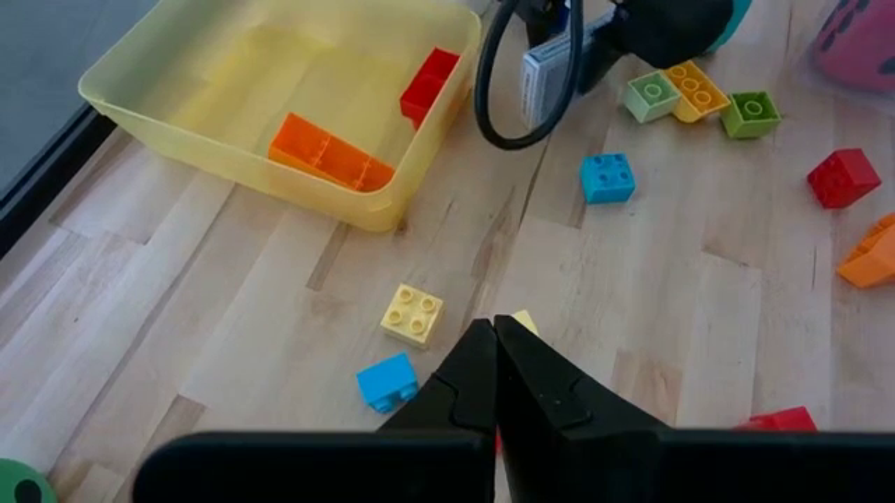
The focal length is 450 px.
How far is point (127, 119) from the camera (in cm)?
32.1
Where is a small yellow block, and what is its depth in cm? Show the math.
Position in the image: (411, 316)
Endpoints: (401, 340), (421, 292)
Size in pixels = √((421 − 401)² + (340 − 292)²) = 52 px
Actual size ≈ 3.4 cm
Distance from the camera = focal length × actual size ÷ size in pixels = 450 × 3.4 ÷ 52 = 29.4 cm
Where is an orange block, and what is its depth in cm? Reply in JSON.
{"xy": [869, 266], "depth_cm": 30.3}
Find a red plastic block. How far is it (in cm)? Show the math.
Position in the image: (843, 179)
Endpoints: (828, 157), (856, 199)
Size in pixels = √((856 − 828)² + (199 − 157)²) = 50 px
Actual size ≈ 3.6 cm
Distance from the camera = focal length × actual size ÷ size in pixels = 450 × 3.6 ÷ 50 = 32.4 cm
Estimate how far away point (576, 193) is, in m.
0.356
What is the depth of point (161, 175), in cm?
37.0
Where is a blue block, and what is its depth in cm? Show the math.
Position in the image: (386, 382)
Endpoints: (364, 396), (414, 374)
Size in pixels = √((414 − 364)² + (396 − 374)²) = 55 px
Actual size ≈ 3.1 cm
Distance from the camera = focal length × actual size ÷ size in pixels = 450 × 3.1 ÷ 55 = 25.4 cm
